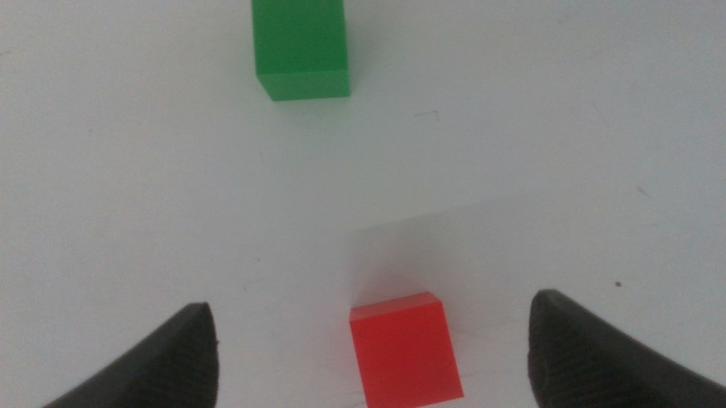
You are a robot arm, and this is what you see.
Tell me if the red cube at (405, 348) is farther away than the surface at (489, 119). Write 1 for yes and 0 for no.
0
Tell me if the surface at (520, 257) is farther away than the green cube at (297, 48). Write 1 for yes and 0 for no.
1
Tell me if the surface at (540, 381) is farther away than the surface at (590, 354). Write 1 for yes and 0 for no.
1
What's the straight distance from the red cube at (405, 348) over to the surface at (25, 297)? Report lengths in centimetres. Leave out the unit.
22.9
